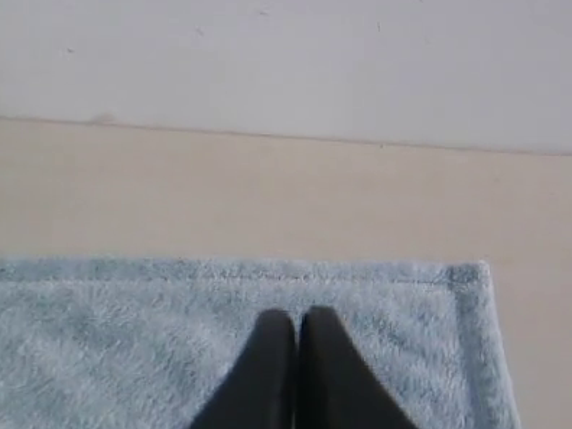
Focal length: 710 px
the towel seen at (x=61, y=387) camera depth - 39.3 cm
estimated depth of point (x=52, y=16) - 50.2 cm
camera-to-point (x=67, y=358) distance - 40.6 cm
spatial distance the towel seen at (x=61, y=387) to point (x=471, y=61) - 33.0 cm
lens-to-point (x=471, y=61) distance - 48.4 cm
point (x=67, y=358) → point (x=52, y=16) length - 24.3 cm
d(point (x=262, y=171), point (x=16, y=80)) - 20.3 cm
